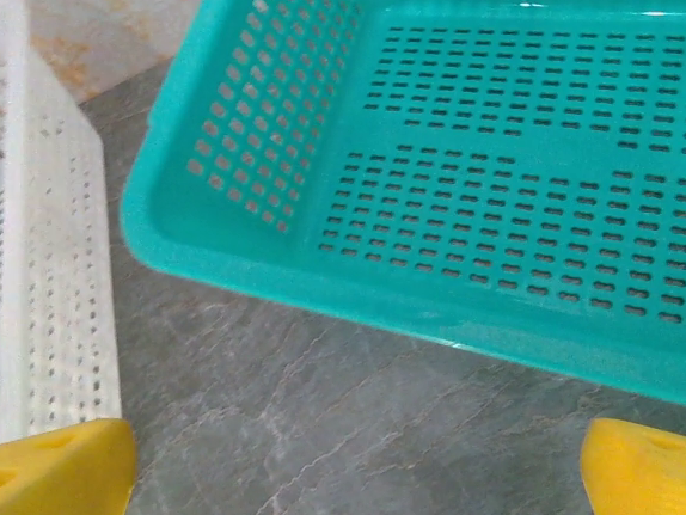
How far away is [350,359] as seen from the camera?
25.8 cm

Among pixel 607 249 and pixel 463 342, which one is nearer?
pixel 463 342

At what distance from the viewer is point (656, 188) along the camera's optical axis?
235mm

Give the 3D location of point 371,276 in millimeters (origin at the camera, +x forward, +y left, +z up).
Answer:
(266, -16, -11)

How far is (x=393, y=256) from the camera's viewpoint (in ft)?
0.873

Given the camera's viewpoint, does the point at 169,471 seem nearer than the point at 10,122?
No

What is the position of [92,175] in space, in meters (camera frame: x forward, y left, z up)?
(0.326, 0.173, 0.057)

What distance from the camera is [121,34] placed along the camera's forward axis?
360 mm

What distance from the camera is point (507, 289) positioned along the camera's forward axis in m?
0.242

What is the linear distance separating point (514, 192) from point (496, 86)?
0.072 metres

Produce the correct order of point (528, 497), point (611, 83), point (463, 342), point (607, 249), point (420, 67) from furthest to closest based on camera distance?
point (420, 67)
point (611, 83)
point (607, 249)
point (528, 497)
point (463, 342)

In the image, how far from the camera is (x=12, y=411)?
0.608 ft

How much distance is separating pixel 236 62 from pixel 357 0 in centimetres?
12.4

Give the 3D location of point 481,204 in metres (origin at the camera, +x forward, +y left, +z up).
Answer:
(0.260, -0.078, 0.029)

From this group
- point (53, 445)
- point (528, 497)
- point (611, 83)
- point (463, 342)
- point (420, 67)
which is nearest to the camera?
point (53, 445)

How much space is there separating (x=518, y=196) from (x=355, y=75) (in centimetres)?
13.7

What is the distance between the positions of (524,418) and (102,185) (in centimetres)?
31.5

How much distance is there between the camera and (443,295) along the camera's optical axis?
0.251 meters

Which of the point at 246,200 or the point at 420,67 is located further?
the point at 420,67

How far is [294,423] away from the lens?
0.841 ft

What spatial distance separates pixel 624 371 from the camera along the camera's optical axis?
0.125 meters

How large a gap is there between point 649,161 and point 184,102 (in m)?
0.236

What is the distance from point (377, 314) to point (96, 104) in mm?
352
